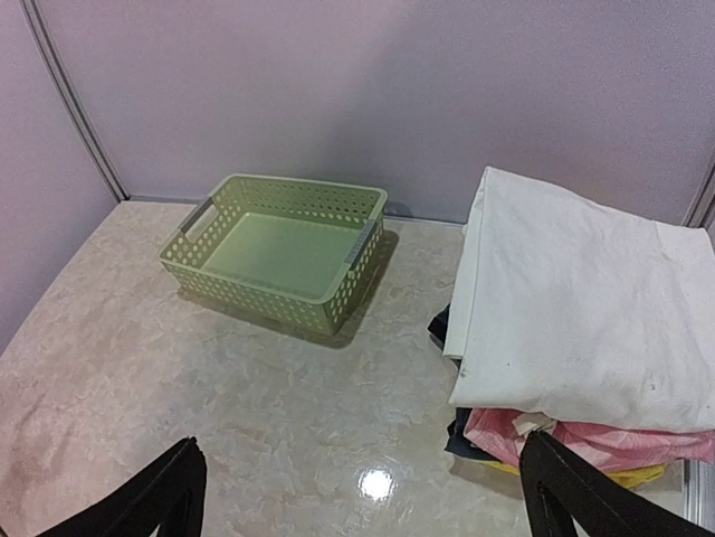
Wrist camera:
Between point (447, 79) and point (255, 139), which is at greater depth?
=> point (255, 139)
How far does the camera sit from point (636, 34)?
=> around 30.1cm
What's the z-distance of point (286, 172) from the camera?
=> around 63.5cm
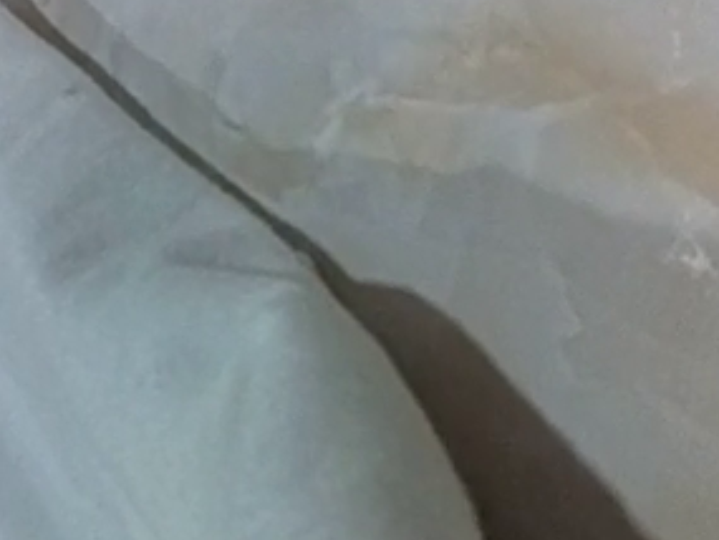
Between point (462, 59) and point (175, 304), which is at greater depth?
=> point (175, 304)
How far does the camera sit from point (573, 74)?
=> around 7.2cm
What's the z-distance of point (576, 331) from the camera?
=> around 7.5cm
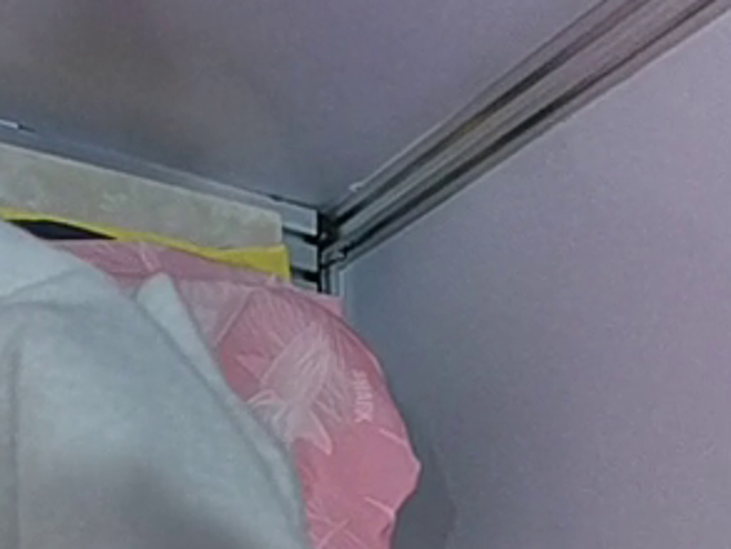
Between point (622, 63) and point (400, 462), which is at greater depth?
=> point (622, 63)
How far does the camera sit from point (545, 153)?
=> around 50.7cm
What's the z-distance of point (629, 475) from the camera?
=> around 39.9cm
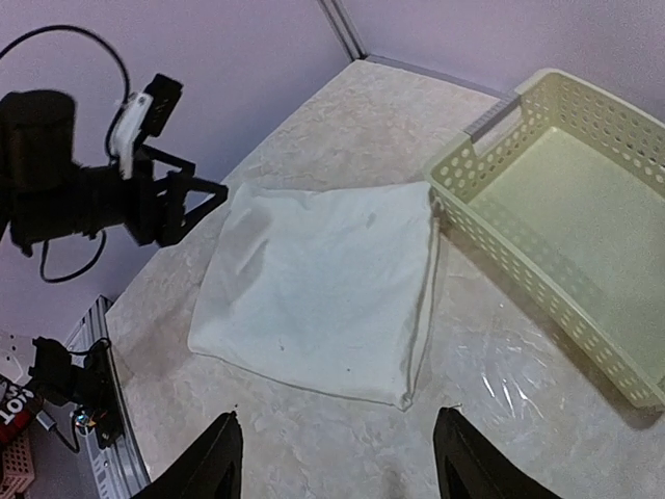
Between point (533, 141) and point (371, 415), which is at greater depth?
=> point (533, 141)
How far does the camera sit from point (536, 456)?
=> around 22.1cm
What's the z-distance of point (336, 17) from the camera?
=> around 58.1cm
